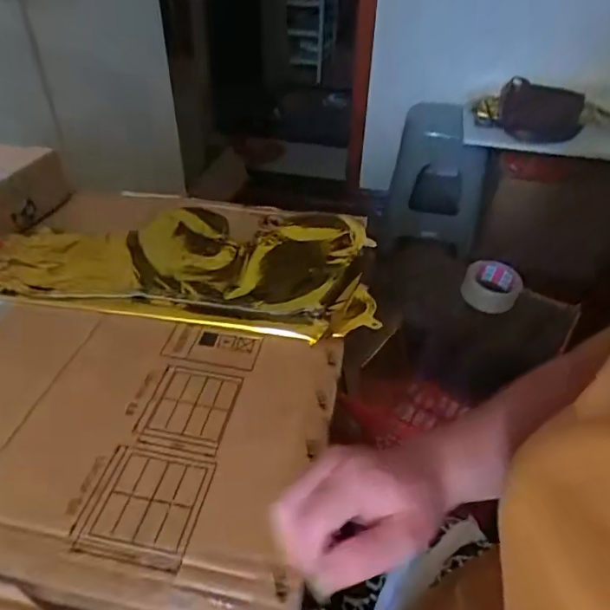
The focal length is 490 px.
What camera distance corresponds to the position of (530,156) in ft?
6.642

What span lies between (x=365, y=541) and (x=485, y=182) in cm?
211.7

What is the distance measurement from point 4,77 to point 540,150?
1.817 m

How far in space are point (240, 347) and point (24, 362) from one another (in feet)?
0.651

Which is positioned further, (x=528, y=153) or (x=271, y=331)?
(x=528, y=153)

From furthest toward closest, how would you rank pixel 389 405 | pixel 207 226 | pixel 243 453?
pixel 389 405
pixel 207 226
pixel 243 453

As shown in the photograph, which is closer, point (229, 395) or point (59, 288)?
point (229, 395)

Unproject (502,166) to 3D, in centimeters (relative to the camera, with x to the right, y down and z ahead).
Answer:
(82.6, -57.7, 205.5)

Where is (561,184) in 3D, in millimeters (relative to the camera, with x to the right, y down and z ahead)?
(1023, -479, 1968)

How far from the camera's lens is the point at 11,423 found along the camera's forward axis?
39.8 centimetres

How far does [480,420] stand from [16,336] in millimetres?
430

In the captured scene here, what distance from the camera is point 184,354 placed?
1.545 ft

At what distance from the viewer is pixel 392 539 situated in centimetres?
27.4

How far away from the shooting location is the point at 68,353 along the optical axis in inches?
18.20

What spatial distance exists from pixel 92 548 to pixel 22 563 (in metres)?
0.042

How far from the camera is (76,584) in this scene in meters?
0.313

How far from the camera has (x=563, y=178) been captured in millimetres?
1966

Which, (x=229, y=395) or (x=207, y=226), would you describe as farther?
(x=207, y=226)

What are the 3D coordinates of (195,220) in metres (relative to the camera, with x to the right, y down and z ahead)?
(-0.154, -0.119, 0.693)

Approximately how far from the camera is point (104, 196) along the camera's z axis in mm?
694

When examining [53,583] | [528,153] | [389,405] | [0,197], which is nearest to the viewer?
[53,583]

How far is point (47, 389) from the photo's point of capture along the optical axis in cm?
43.1

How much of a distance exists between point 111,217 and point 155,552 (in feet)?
1.674
